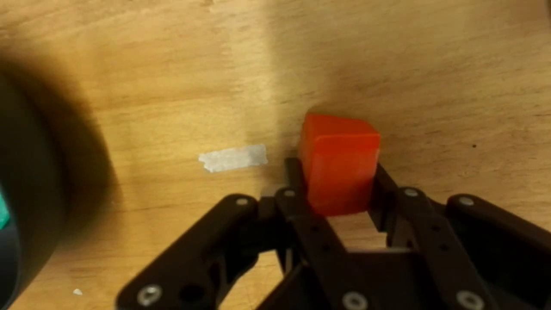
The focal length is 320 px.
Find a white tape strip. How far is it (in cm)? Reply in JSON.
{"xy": [235, 158], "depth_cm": 18.7}
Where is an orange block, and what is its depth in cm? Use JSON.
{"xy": [342, 172], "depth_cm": 14.0}
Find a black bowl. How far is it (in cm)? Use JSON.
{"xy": [32, 141], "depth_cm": 16.0}
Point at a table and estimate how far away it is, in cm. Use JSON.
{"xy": [452, 77], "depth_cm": 15.2}
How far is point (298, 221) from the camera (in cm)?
10.1
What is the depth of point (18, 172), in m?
0.147
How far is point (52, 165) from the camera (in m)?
0.173
